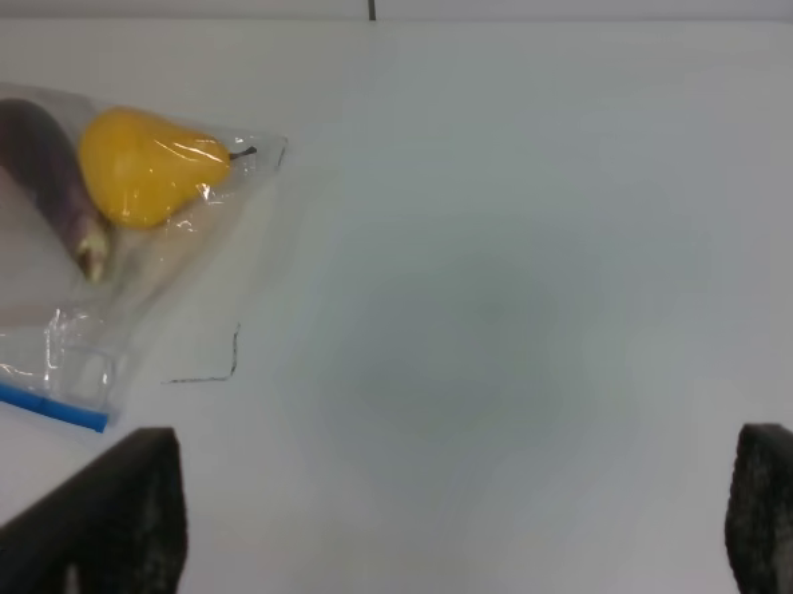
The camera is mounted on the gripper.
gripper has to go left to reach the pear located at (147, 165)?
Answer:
Yes.
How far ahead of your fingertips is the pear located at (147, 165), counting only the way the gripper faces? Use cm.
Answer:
40.3 cm.
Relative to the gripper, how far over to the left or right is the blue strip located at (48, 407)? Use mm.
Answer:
Left: 213 mm.
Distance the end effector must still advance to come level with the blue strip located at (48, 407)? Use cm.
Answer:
29.2 cm.
